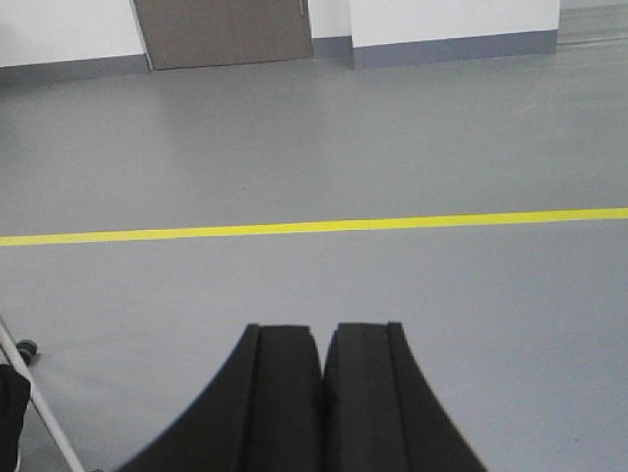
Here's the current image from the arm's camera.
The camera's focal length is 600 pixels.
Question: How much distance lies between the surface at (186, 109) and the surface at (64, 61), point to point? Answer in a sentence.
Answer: They're about 1.07 meters apart.

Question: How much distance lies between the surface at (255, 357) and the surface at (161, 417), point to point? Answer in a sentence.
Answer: They're about 1.26 meters apart.

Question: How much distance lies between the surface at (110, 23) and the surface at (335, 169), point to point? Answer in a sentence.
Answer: They're about 1.87 meters apart.

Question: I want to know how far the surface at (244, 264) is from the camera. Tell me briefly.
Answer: 1.72 meters.

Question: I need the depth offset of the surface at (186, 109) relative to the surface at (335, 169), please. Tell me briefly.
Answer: About 0.70 meters further away.

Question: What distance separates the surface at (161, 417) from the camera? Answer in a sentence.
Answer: Its depth is about 1.29 meters.

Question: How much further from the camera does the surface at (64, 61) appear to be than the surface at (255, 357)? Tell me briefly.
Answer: 3.30 meters.

